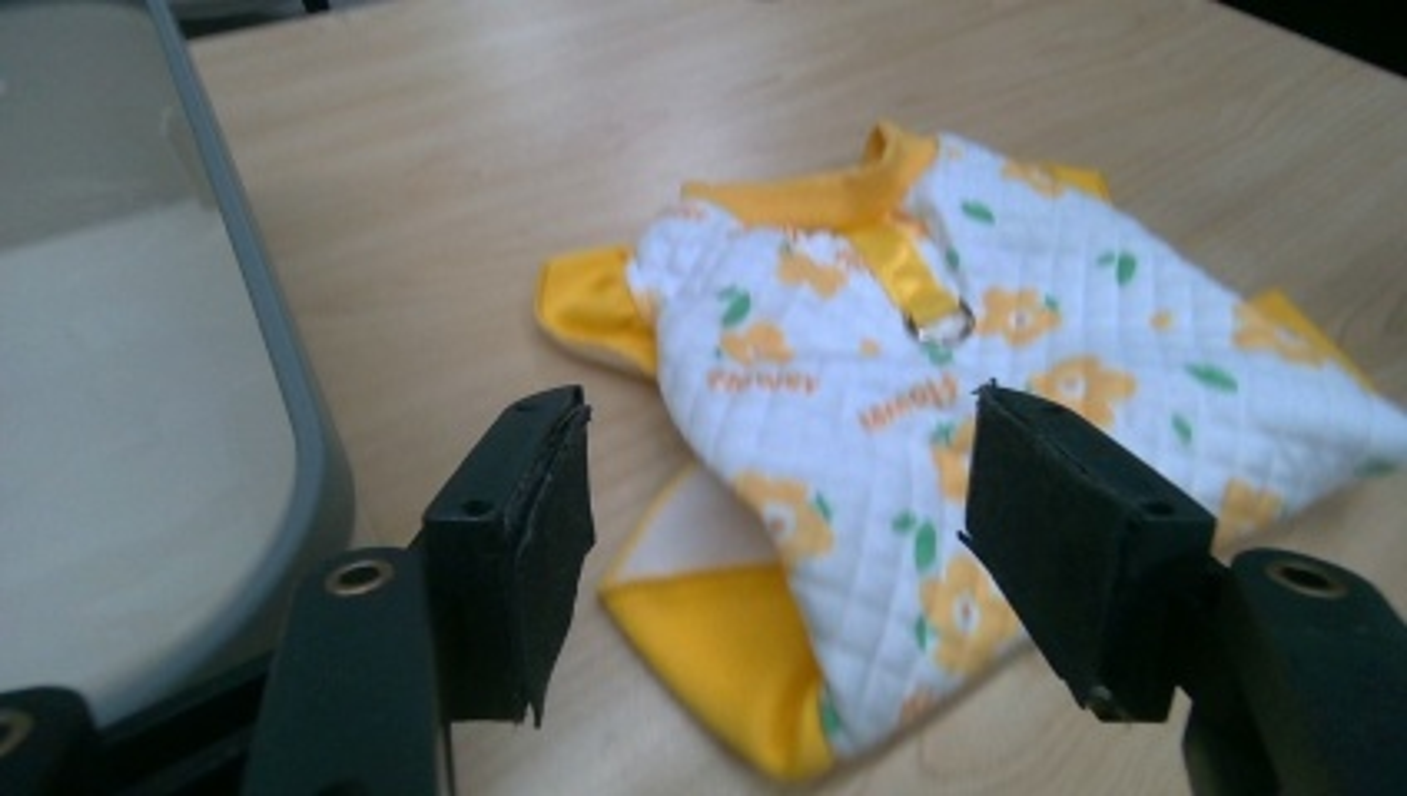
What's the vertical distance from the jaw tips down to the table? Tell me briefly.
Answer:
To bring its tips level with the table, the hand must descend 9.8 cm.
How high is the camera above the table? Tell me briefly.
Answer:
The lens's height over the table is 19.1 cm.
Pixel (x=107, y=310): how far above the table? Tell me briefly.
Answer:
Relative to the table, the height of pixel (x=107, y=310) is 0.0 cm.
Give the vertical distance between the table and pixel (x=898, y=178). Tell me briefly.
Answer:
Pixel (x=898, y=178) is 2.9 cm above the table.
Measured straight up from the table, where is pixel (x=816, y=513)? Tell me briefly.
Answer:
Measured up from the table, pixel (x=816, y=513) is at 3.3 cm.
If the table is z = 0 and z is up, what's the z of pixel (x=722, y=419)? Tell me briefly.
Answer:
Relative to the table, the height of pixel (x=722, y=419) is 2.4 cm.
